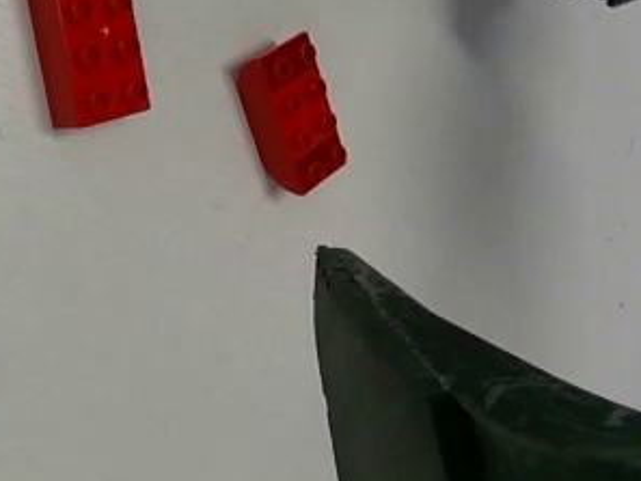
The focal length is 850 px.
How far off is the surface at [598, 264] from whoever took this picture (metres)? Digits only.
0.616
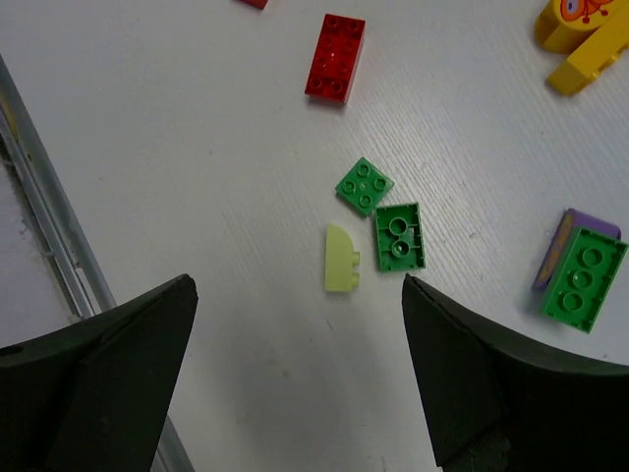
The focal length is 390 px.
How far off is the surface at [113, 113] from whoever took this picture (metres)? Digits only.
0.333
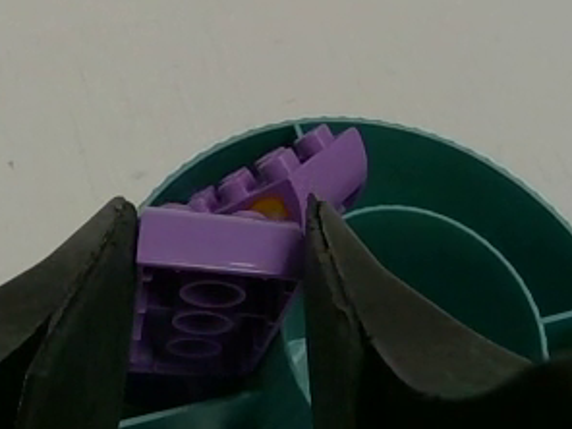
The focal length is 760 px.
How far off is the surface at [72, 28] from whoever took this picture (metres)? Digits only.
0.343
